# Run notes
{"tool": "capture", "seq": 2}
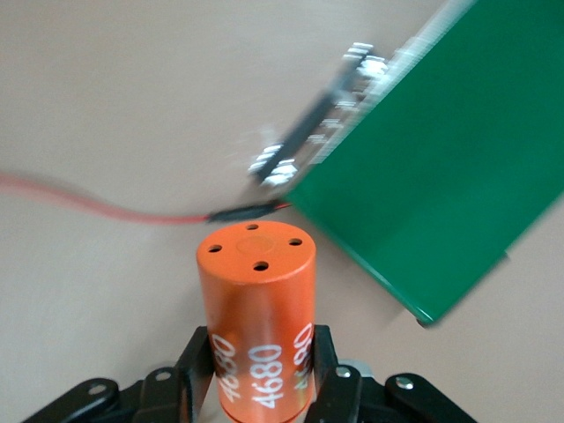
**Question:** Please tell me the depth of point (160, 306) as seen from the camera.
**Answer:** approx. 30.8 cm

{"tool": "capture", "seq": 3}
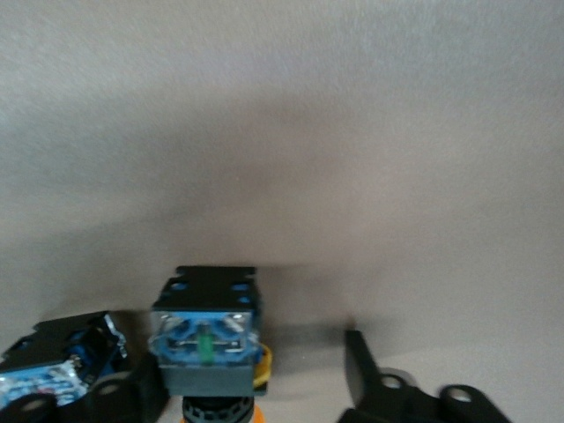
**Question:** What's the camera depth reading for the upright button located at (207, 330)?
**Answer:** approx. 11.6 cm

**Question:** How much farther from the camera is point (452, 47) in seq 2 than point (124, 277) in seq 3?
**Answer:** 7.6 cm

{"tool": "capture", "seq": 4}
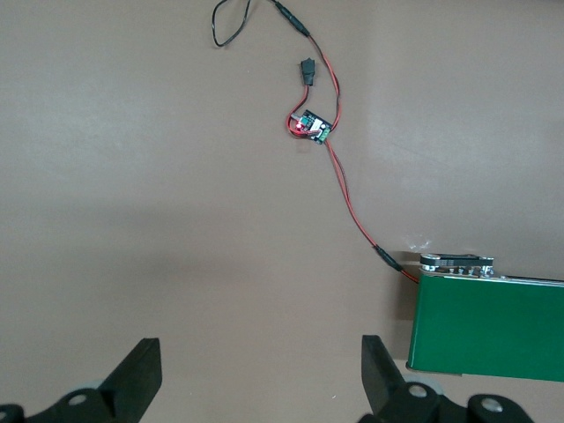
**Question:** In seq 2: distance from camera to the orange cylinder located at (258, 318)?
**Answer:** approx. 11.7 cm

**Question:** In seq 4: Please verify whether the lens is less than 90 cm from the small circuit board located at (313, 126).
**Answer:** yep

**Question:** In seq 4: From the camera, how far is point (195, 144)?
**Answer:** approx. 54.5 cm

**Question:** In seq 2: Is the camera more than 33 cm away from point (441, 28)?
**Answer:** nope

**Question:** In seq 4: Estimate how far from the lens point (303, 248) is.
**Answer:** approx. 56.5 cm

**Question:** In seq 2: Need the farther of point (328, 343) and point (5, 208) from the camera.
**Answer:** point (5, 208)

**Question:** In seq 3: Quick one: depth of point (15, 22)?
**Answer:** approx. 10.2 cm

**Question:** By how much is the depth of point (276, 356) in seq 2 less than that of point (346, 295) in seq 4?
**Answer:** 44.8 cm

